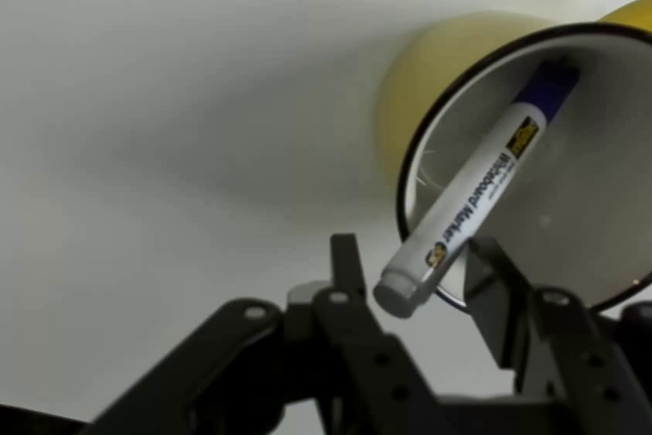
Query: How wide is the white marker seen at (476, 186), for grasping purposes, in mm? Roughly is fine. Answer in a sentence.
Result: It measures about 14 mm.
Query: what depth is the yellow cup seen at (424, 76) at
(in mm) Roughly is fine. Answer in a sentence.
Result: It's about 205 mm away.
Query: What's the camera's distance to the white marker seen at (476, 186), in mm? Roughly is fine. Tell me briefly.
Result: 166 mm, roughly.
